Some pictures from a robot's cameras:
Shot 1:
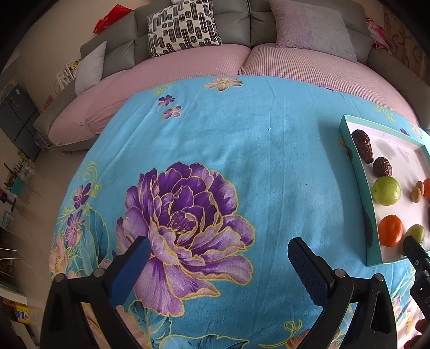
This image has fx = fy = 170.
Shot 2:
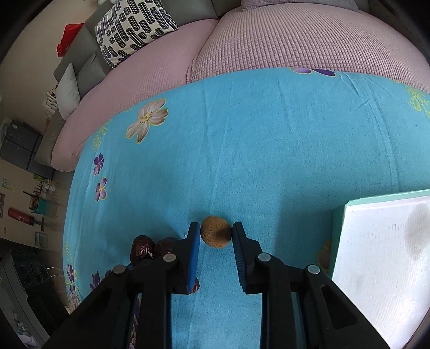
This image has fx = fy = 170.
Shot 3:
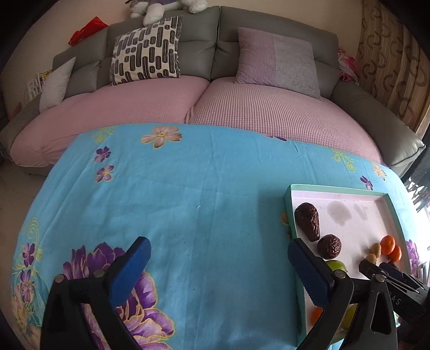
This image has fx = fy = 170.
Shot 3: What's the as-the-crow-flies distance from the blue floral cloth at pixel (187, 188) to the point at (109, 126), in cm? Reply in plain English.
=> Around 30.9 cm.
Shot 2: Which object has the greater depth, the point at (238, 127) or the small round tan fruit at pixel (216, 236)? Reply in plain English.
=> The point at (238, 127) is further.
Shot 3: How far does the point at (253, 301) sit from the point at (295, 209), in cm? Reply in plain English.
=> Straight line: 14.5 cm.
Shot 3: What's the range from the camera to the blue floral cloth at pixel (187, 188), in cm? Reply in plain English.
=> Roughly 24.4 cm.
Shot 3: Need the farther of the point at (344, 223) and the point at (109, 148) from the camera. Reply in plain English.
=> The point at (109, 148).
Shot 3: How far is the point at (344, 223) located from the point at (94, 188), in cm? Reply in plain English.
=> ~43.2 cm
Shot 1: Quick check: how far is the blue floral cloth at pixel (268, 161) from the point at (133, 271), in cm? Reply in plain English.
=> About 19.1 cm, straight-line.
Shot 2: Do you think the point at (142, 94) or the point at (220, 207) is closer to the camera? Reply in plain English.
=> I'd say the point at (220, 207).
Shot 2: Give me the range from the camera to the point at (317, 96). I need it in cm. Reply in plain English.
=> Its depth is about 12.7 cm.
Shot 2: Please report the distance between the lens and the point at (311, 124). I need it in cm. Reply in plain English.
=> Estimated at 12.5 cm.
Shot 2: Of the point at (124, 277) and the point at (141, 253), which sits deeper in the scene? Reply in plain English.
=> The more distant is the point at (141, 253).
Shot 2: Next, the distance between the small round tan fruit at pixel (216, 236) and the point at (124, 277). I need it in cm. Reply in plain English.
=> 7.6 cm or so.
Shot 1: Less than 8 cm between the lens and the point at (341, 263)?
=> Nope.
